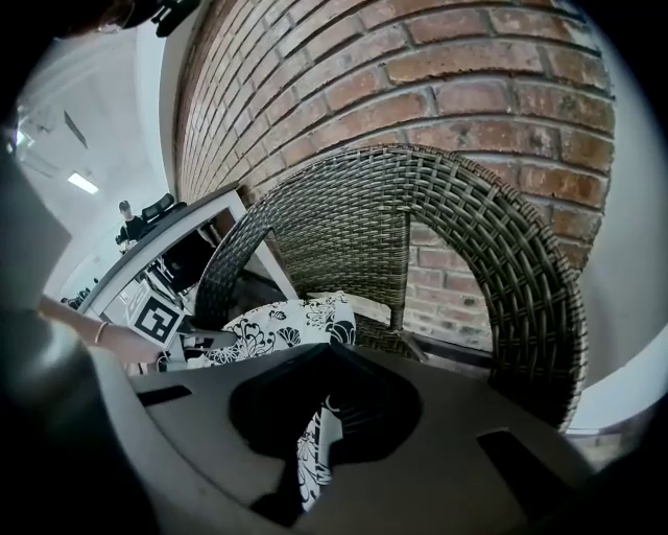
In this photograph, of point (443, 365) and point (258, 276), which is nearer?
point (443, 365)

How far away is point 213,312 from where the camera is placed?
32.4cm

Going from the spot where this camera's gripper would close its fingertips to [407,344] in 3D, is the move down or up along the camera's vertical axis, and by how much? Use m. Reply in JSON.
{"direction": "down", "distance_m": 0.095}

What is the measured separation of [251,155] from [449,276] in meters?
0.683

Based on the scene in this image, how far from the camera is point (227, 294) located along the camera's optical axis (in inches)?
13.55

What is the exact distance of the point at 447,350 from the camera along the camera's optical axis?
0.445m

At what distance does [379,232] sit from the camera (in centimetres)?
23.1

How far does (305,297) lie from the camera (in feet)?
1.292

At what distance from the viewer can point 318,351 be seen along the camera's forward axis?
0.093 meters

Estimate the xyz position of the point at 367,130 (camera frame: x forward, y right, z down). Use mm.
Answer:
(229, 64, -243)

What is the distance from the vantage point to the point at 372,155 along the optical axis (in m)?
0.195

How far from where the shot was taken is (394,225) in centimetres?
21.2

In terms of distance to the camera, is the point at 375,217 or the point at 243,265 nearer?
the point at 375,217

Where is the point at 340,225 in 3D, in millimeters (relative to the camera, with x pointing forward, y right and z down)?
(273, 15, -71)

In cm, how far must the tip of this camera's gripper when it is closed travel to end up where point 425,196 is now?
17.7

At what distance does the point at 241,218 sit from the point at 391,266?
1.104ft

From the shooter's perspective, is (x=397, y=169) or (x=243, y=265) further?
(x=243, y=265)

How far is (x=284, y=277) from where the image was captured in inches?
32.28

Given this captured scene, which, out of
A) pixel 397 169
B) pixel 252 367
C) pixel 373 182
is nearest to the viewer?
pixel 252 367

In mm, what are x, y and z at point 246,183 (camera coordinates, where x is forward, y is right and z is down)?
(551, -343, -332)

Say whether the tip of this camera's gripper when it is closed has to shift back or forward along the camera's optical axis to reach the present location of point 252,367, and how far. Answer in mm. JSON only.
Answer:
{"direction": "back", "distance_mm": 40}

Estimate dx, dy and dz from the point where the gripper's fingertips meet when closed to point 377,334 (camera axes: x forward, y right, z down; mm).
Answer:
(196, 99, 88)

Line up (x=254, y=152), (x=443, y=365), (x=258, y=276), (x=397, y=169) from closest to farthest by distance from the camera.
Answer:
1. (x=397, y=169)
2. (x=254, y=152)
3. (x=443, y=365)
4. (x=258, y=276)

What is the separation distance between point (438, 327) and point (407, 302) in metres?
0.141

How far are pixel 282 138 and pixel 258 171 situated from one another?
0.599 feet

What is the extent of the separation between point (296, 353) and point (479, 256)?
0.538 ft

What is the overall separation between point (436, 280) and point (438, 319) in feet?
0.518
